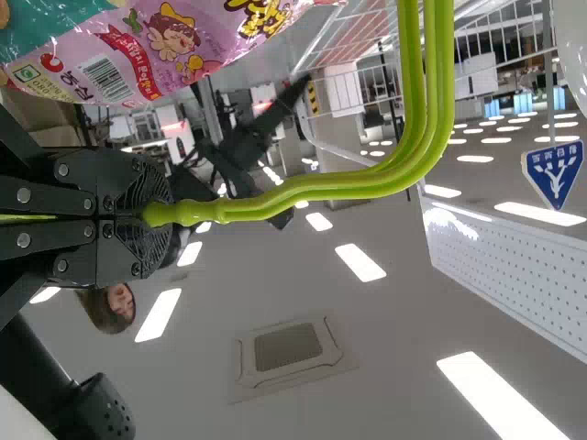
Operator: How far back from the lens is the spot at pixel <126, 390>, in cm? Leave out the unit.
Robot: 281.1
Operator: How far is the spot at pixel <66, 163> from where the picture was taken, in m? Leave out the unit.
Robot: 0.126
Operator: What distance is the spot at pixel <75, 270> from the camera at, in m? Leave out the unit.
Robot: 0.132
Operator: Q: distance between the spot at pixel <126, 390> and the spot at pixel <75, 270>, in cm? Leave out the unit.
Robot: 324.3
